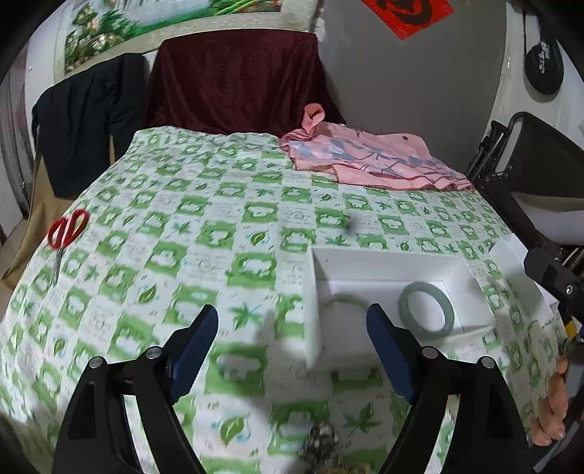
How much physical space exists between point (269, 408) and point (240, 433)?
29mm

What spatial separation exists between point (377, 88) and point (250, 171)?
1.867 ft

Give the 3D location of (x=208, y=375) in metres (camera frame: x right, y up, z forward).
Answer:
(-0.062, -0.093, 0.137)

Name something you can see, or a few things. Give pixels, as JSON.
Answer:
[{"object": "pink floral cloth", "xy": [369, 160]}]

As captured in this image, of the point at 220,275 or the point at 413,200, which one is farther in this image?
the point at 413,200

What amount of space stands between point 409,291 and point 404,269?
0.02 metres

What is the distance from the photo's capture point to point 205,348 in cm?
9.2

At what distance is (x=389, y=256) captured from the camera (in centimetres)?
19.5

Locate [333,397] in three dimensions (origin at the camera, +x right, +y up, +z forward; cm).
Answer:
(3.0, -11.0, 13.7)

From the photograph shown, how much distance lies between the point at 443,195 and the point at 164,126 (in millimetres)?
709

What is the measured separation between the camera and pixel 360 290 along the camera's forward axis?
0.21m

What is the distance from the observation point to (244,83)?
0.41 meters

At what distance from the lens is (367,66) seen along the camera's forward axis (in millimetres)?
514

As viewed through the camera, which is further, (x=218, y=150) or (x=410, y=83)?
(x=410, y=83)

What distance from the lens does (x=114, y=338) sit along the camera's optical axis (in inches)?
5.34

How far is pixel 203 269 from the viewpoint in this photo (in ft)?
0.67

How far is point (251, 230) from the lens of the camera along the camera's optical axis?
25.4 cm

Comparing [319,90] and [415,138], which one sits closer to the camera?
[319,90]
